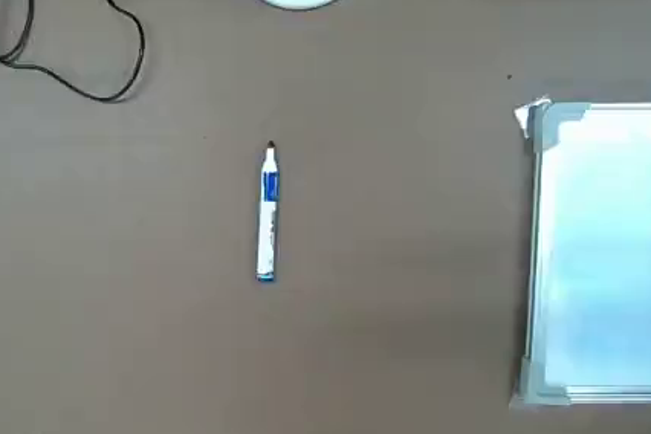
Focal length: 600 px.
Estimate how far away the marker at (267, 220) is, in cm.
58.7
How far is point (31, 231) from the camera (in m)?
0.597
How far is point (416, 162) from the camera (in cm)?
57.8
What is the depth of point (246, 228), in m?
0.591
